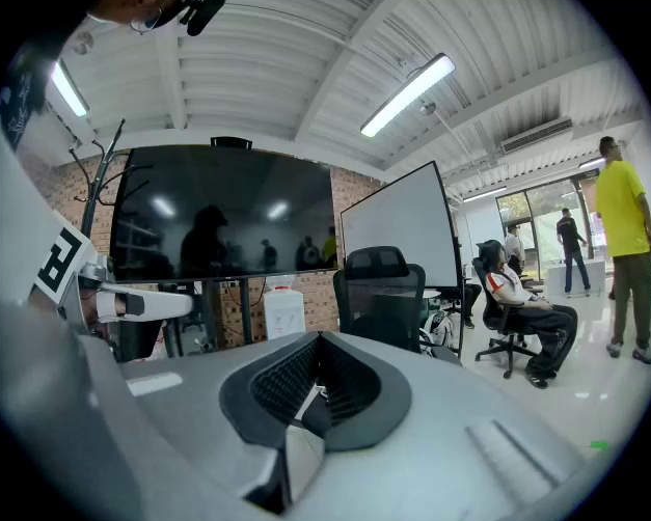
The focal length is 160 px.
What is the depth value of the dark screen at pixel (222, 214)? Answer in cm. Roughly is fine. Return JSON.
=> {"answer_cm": 60}
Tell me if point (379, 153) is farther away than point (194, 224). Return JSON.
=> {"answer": true}
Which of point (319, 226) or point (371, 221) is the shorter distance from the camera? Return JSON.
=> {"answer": "point (319, 226)"}
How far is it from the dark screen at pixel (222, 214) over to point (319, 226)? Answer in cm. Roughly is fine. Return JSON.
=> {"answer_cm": 49}
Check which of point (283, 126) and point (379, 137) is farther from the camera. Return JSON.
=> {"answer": "point (379, 137)"}
